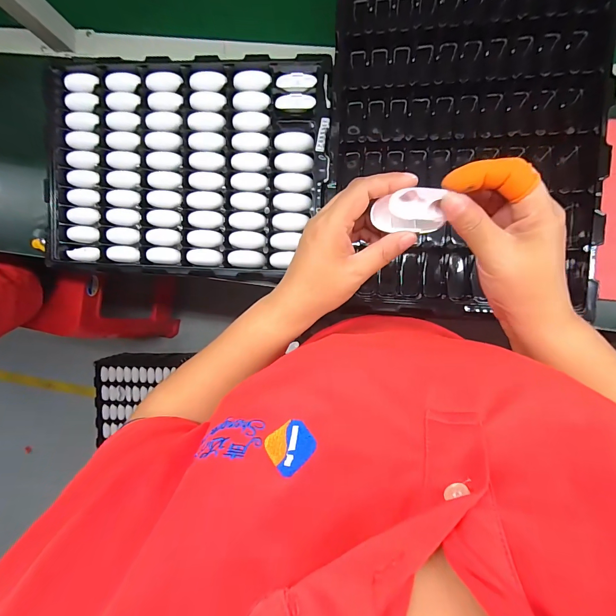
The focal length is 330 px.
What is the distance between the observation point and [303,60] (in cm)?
50.0

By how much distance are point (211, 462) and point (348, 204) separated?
19.4 cm

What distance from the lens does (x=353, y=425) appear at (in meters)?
0.18

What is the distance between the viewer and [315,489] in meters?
0.16

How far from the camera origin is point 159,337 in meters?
1.44

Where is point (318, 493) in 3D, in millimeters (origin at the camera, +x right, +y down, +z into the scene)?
(5, 87, 154)

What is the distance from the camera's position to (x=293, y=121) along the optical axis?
0.54 m

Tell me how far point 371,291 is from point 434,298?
0.09m

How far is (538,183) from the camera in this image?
0.22 meters

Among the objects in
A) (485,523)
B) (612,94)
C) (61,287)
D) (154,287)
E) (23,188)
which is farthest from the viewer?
(154,287)

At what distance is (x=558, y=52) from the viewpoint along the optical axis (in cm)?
43.2

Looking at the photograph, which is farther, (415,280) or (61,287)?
(61,287)

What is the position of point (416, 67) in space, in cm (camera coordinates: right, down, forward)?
(15.7, -34.7, 47.9)

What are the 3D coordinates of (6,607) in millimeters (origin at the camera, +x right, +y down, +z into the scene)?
(-111, 110, 122)

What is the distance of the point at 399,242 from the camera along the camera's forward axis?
267mm

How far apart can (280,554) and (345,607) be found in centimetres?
3.2

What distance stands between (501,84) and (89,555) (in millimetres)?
618

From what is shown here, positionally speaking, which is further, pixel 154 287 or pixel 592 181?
pixel 154 287

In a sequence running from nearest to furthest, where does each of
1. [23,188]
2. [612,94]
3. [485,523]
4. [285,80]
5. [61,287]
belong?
[485,523], [612,94], [285,80], [23,188], [61,287]

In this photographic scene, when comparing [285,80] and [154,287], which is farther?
[154,287]

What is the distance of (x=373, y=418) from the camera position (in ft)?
0.61

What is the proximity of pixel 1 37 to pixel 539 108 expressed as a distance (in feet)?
3.23

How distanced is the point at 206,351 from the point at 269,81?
0.44 m
